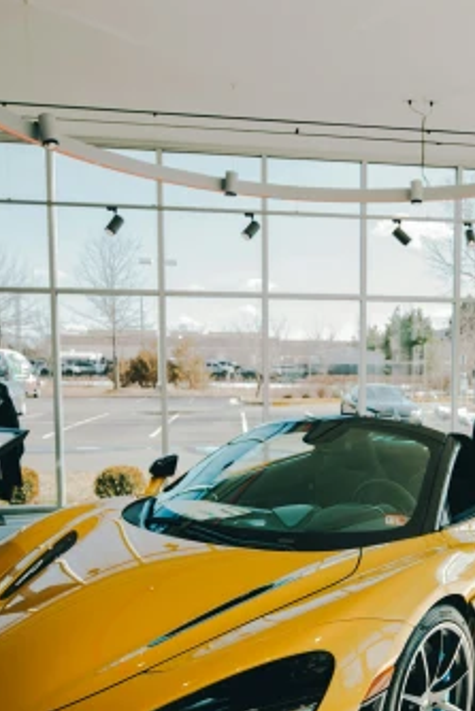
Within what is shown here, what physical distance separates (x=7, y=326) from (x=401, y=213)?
15.9 feet

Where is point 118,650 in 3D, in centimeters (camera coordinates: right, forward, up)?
(-29, 185, -75)

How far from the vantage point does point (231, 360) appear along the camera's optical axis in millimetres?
9177

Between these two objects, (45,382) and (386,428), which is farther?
(45,382)

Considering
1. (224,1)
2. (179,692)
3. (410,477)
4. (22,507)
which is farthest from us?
(22,507)

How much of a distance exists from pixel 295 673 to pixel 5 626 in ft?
2.82

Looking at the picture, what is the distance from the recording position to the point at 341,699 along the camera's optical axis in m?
1.76

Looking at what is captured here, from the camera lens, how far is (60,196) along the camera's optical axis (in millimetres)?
8918

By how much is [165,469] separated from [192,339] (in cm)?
559

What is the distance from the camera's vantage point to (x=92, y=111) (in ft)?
24.5

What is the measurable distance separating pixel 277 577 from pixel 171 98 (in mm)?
5681

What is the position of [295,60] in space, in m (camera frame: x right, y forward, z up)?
(0.48, 5.84, 2.19)

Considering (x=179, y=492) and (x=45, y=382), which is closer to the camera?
(x=179, y=492)

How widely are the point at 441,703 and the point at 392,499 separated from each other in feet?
2.37

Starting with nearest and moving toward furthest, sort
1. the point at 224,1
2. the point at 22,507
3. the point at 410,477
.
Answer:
1. the point at 410,477
2. the point at 224,1
3. the point at 22,507

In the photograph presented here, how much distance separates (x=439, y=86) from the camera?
20.5 feet

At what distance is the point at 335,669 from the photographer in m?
1.77

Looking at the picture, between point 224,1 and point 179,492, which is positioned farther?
point 224,1

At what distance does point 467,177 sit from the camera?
9312 millimetres

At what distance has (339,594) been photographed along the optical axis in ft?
6.52

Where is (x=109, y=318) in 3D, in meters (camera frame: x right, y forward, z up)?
(-1.41, 8.98, 0.38)

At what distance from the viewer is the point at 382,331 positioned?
930 cm

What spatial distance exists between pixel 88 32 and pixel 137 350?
408cm
